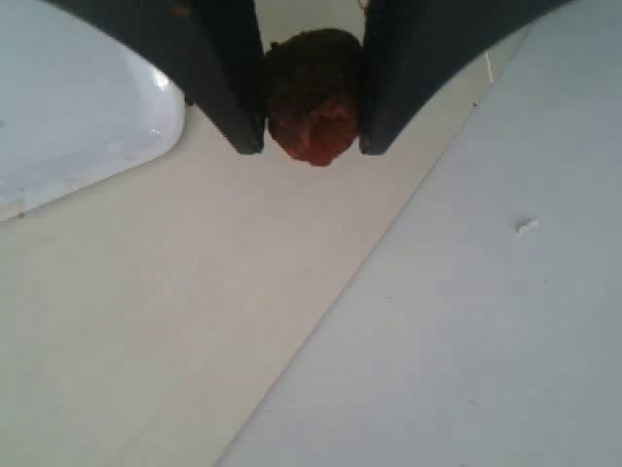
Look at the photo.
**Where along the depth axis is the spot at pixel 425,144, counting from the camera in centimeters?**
54.6 cm

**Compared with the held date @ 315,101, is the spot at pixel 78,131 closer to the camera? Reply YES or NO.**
NO

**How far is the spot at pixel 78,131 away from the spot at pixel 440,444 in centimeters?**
21.1 cm

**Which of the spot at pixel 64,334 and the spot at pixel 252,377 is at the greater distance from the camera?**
the spot at pixel 252,377

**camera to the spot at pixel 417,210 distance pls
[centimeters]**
46.1 cm

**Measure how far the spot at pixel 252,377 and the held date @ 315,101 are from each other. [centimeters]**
21.9 cm

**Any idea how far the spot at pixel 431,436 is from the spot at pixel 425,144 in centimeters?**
39.0 cm

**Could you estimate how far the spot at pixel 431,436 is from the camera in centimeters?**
22.4 cm

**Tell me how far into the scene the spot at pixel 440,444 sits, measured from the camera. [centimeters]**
21.8 cm

